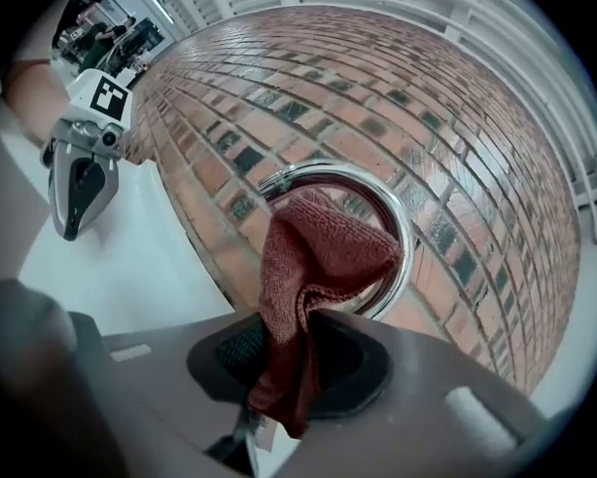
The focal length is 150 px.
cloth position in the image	(313, 266)
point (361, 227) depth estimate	7.2 centimetres
